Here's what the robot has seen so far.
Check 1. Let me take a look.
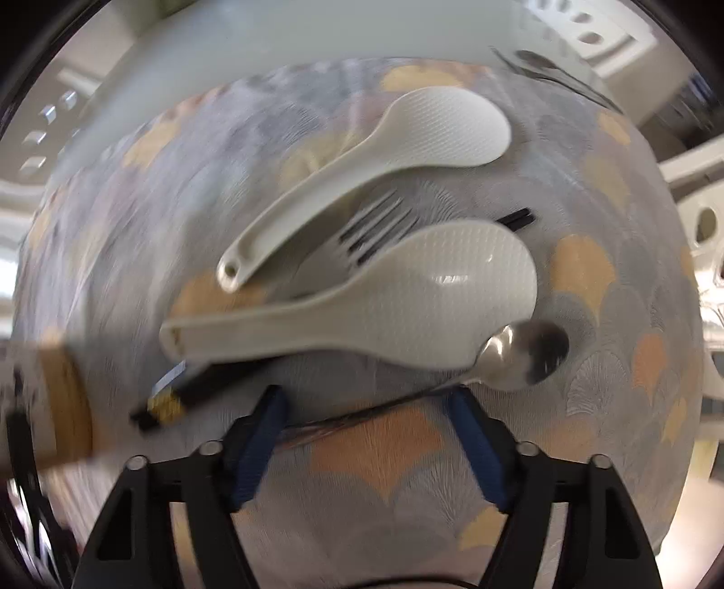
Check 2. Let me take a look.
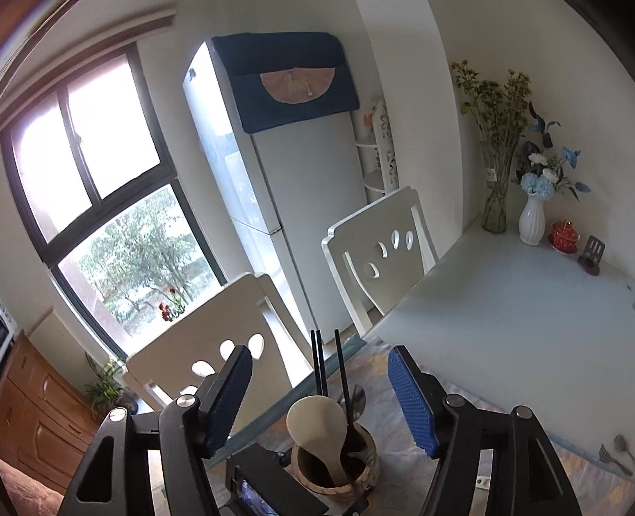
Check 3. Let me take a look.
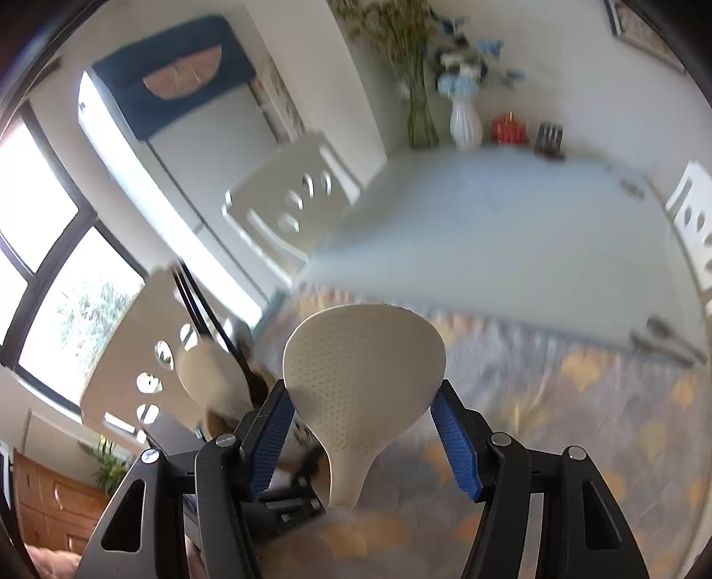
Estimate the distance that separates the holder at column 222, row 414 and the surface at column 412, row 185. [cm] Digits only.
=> 57.8
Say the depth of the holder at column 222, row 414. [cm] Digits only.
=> 23.4
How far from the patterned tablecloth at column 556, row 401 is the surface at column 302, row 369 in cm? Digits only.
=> 28.6
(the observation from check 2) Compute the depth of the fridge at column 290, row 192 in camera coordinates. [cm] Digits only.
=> 93.8
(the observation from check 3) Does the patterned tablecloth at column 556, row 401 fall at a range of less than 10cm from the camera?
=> Nope
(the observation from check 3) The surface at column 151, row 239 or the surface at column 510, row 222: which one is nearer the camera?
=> surface at column 510, row 222
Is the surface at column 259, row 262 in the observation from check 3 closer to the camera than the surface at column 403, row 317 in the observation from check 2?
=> Nope
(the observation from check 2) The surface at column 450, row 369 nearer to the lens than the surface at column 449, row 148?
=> Yep
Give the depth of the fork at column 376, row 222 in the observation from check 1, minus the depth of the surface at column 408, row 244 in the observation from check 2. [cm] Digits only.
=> -57.7
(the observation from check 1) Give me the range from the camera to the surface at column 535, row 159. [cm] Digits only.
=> 12.6
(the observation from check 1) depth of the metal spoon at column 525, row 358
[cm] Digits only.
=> 10.4
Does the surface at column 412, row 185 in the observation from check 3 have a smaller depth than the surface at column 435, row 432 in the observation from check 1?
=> Nope
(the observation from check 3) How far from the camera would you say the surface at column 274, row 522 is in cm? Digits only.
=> 18.3
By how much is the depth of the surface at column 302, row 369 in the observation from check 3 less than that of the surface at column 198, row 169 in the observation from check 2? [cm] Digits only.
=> 115.1
